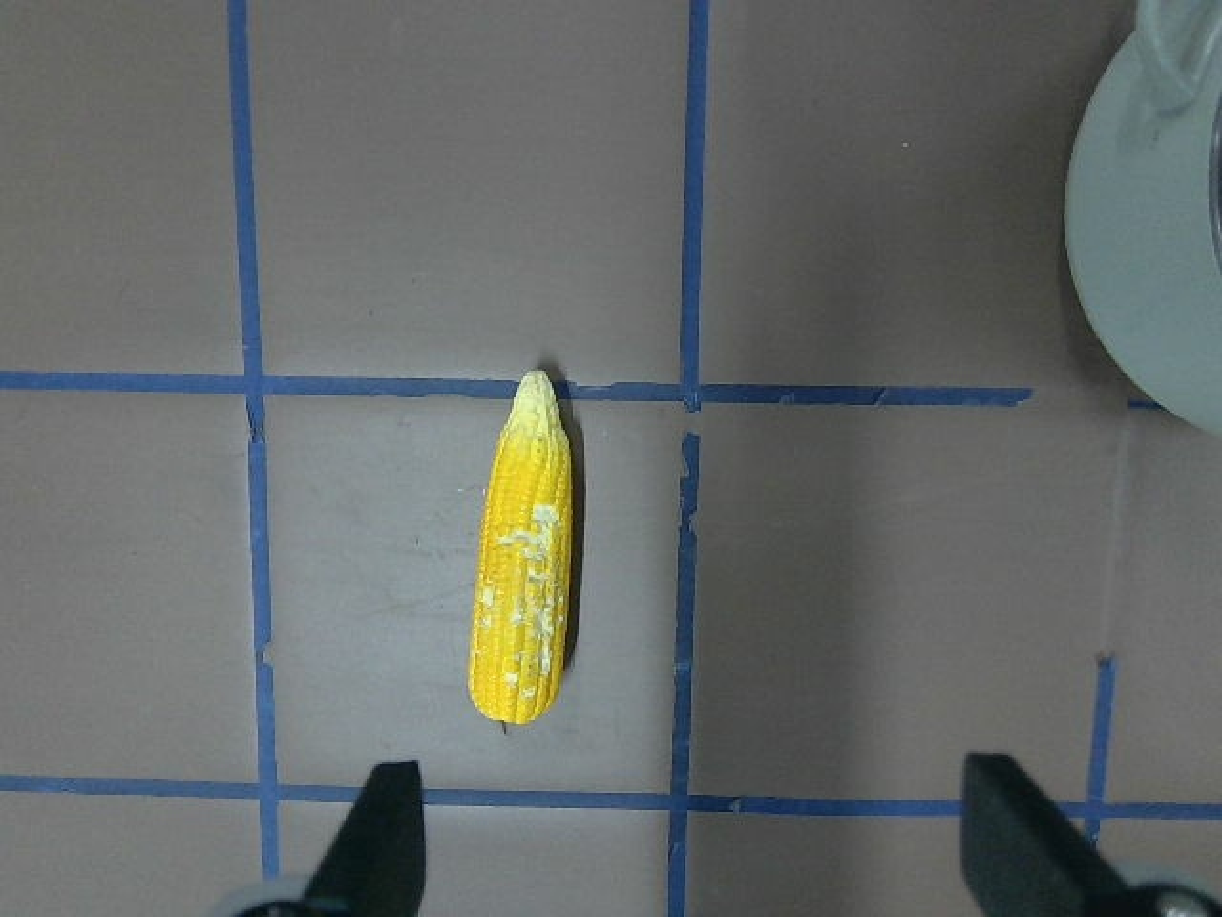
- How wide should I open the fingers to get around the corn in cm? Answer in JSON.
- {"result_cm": 4.6}
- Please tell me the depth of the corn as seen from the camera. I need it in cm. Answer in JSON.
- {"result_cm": 45.1}
